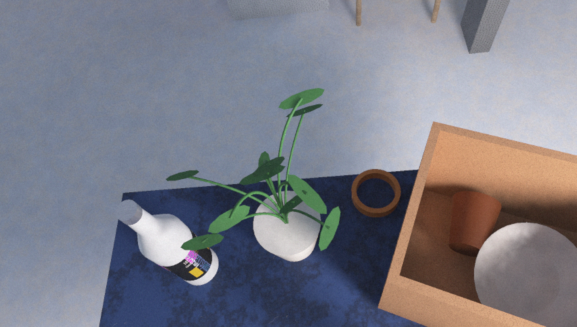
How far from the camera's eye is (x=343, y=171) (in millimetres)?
1817

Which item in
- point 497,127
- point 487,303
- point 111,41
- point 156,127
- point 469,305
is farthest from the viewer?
point 111,41

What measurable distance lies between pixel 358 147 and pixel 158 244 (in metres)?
1.358

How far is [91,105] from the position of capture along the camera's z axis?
2.196 metres

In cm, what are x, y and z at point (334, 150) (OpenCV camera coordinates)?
(20.7, -5.7, 187.0)

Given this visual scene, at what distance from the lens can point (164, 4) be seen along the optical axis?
248.9cm

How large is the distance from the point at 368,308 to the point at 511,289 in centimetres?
23.9

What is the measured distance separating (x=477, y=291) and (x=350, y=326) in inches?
8.67

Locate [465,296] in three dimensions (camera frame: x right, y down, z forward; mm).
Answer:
(308, 231, 723)

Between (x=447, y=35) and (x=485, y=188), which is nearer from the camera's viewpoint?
(x=485, y=188)

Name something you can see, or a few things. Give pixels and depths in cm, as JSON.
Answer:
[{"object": "cup", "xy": [472, 221], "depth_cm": 70.7}, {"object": "bottle", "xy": [167, 242], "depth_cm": 62.5}, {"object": "plate", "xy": [529, 274], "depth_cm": 69.9}]

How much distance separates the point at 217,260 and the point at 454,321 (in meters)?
0.435

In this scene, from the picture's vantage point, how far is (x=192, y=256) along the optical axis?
2.266ft

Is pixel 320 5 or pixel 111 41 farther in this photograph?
pixel 111 41

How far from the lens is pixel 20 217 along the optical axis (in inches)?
76.25

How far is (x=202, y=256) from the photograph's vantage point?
0.728 meters

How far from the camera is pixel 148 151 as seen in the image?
6.593 ft

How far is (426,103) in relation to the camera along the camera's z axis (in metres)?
1.919
